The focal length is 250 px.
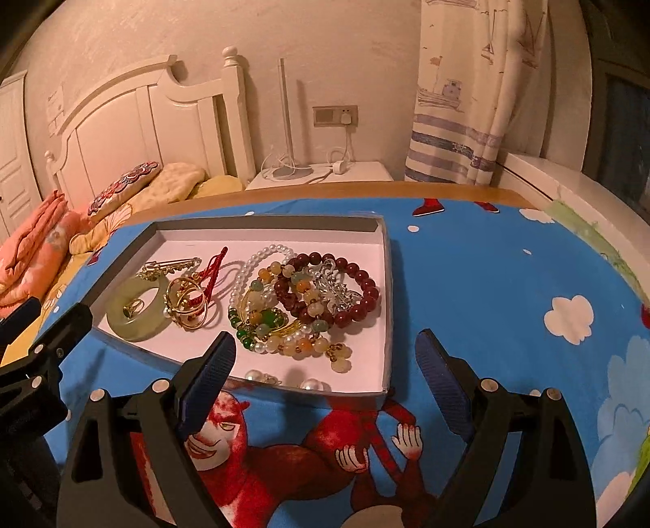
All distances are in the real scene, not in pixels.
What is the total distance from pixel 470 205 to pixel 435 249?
0.454 feet

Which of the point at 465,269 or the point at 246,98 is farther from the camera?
the point at 246,98

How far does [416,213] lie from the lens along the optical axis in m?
0.30

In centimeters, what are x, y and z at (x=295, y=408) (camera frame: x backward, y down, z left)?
(-13.1, 8.3, 1.8)

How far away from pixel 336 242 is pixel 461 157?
598 mm

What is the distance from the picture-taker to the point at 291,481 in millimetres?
96

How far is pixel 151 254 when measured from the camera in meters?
0.27

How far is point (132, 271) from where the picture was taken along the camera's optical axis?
0.770ft

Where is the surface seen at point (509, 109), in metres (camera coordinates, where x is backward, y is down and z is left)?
(-0.325, -0.319, -0.367)

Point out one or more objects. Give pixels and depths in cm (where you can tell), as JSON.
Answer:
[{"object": "dark red beads", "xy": [363, 285], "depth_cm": 19.1}, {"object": "mixed beads", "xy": [280, 321], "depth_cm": 17.4}, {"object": "pearl strand", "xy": [252, 268]}, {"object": "blue cartoon cloth", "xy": [488, 264], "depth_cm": 21.7}]

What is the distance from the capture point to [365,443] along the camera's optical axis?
0.11 meters

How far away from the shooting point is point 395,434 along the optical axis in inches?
4.51

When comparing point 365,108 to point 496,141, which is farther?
point 365,108

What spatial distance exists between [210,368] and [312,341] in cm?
7.8

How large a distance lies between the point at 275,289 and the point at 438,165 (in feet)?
2.19

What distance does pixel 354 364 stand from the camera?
0.498ft

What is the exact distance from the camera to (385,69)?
28.47 inches
